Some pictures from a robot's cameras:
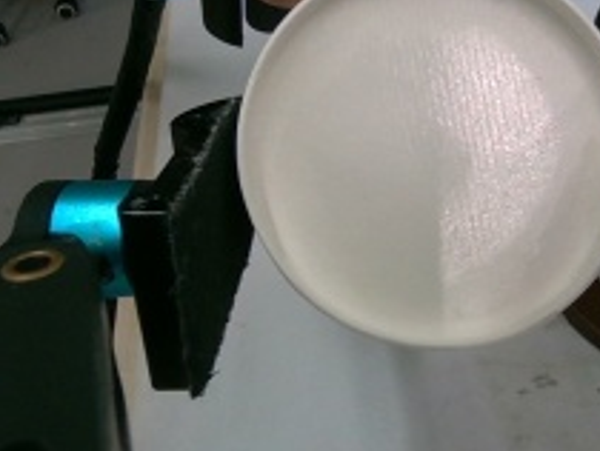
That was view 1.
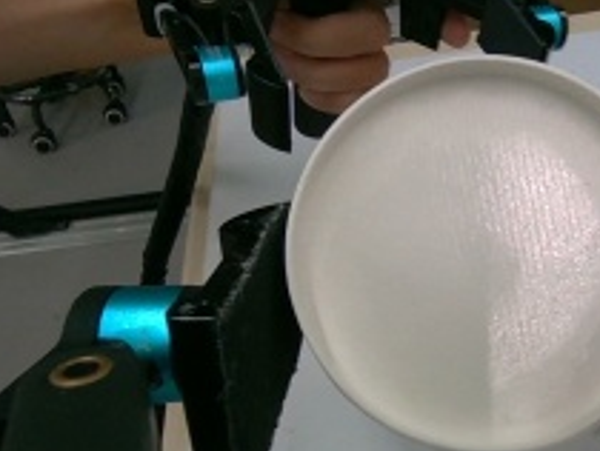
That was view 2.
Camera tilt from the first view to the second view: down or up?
up
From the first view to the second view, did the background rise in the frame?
no
